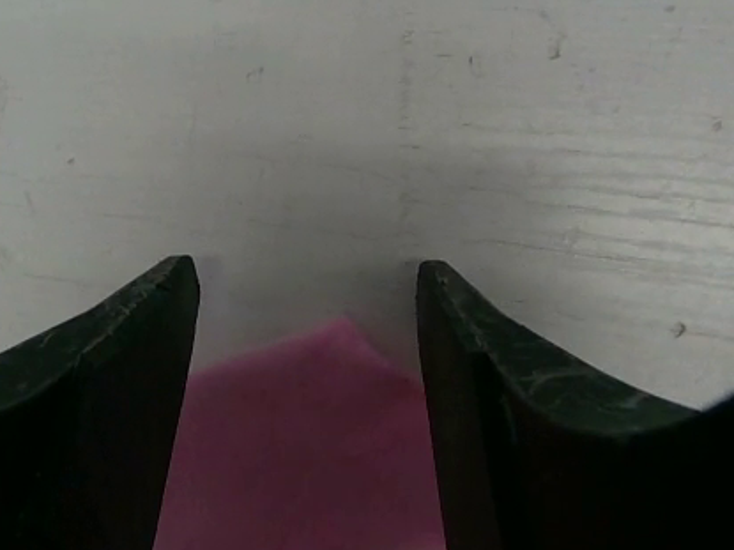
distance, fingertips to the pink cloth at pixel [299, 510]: 5 cm
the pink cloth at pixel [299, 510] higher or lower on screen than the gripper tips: lower
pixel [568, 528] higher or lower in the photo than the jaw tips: lower
